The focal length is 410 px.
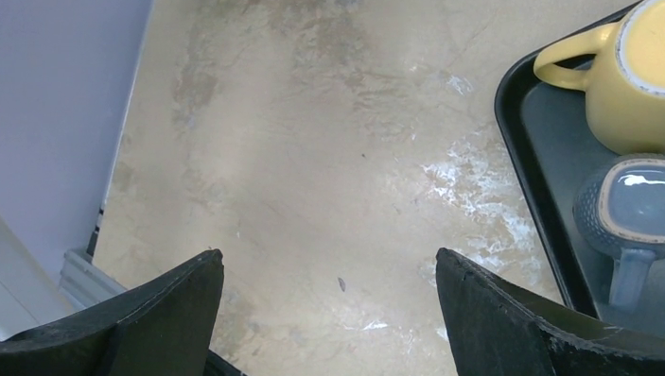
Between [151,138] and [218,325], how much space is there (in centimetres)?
28.5

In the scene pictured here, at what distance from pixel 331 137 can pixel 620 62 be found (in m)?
0.257

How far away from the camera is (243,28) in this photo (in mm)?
508

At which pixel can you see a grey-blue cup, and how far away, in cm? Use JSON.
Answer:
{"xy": [645, 203], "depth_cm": 20.5}

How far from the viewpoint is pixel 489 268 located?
32.4 centimetres

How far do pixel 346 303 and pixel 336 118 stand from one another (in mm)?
183

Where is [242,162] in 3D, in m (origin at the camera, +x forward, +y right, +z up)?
(0.482, -0.105, 0.029)

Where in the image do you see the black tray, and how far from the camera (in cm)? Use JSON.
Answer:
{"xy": [513, 137], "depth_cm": 30.8}

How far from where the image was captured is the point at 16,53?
0.549 m

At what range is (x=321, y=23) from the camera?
44.5cm

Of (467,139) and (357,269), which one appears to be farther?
(357,269)

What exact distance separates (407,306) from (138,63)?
1.745 feet

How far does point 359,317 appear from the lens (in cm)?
37.8

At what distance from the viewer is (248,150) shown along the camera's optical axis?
479mm

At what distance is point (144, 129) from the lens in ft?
1.950

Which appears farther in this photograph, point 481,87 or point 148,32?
point 148,32

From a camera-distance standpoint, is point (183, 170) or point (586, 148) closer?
point (586, 148)

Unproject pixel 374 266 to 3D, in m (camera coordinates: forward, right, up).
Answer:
(0.378, 0.038, -0.073)

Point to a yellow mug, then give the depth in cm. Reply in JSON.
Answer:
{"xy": [659, 61], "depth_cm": 19.8}

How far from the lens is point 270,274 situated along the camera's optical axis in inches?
17.35
